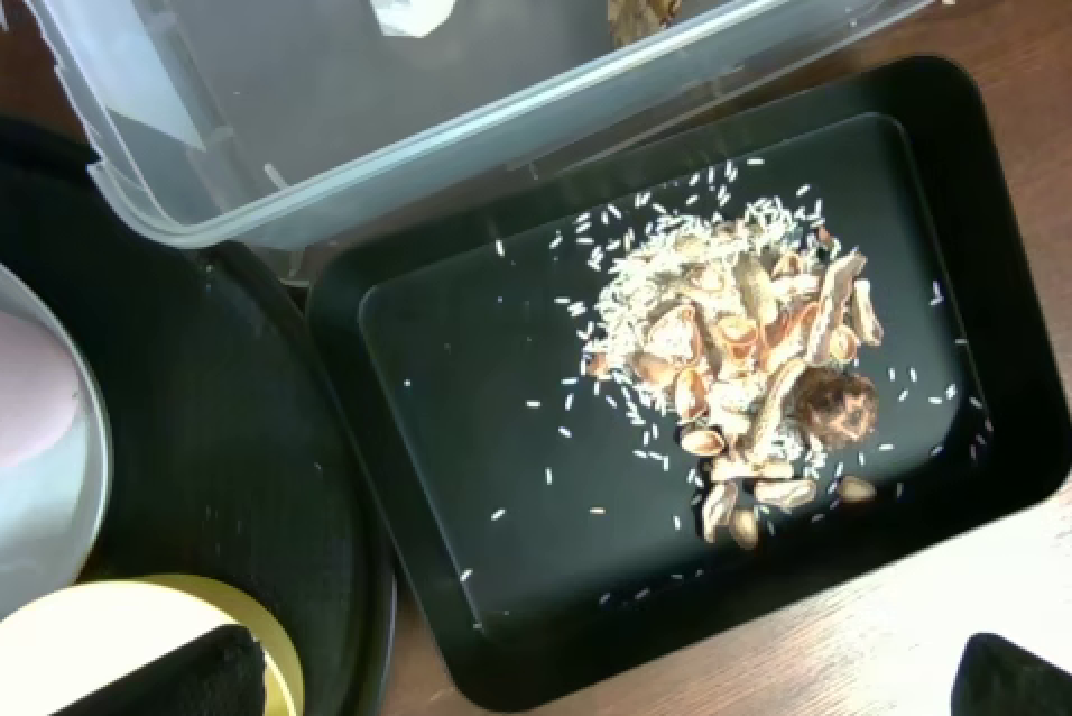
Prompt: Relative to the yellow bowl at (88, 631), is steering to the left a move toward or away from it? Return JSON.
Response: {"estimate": "toward"}

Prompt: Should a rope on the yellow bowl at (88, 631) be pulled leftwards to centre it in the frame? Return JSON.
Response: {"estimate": "no"}

